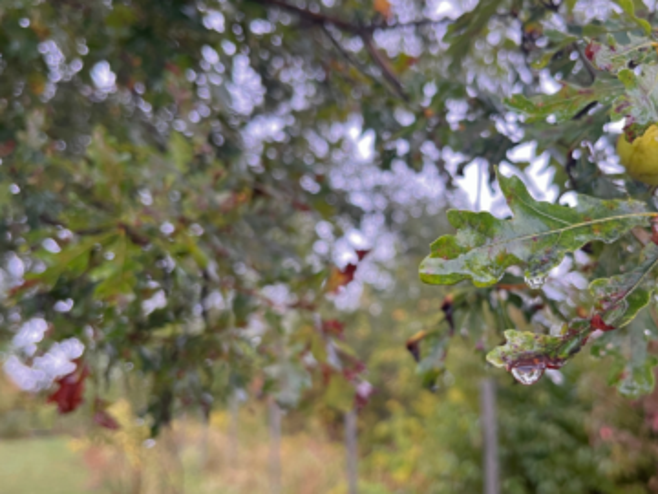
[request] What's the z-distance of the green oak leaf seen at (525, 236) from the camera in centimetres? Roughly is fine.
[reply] 24 cm, roughly.
